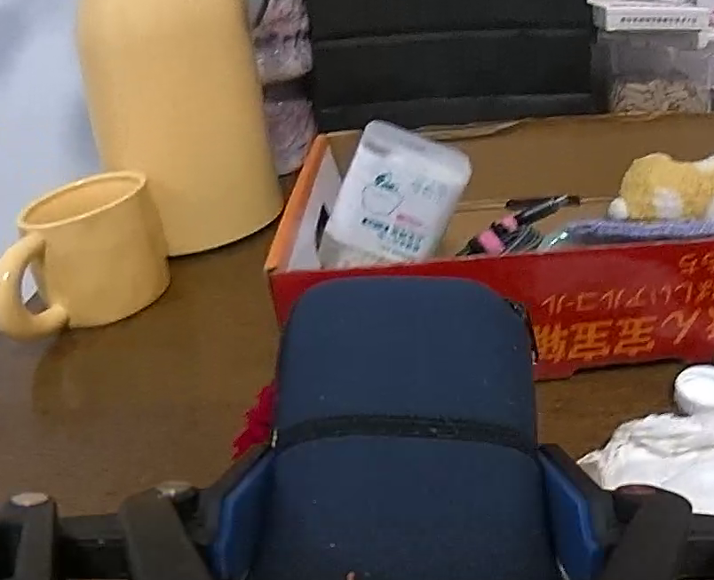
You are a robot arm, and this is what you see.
What margin of depth does the point at x=37, y=327 have over the point at x=654, y=548 in cm?
30.7 centimeters
Along the viewing direction, how far away is the point at x=557, y=287 in cm?
27.6 centimeters
Find the depth of the point at x=173, y=324. Report lengths in cm.
40.6 centimeters
